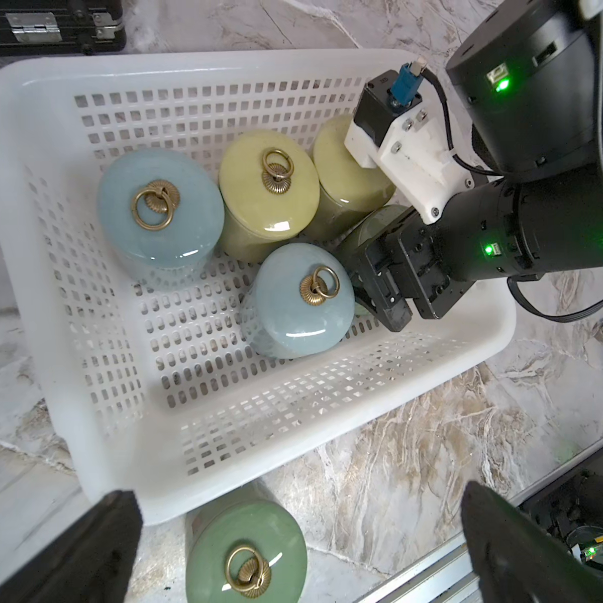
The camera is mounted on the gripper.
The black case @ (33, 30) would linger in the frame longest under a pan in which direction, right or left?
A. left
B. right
A
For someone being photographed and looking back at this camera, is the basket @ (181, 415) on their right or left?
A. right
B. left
A
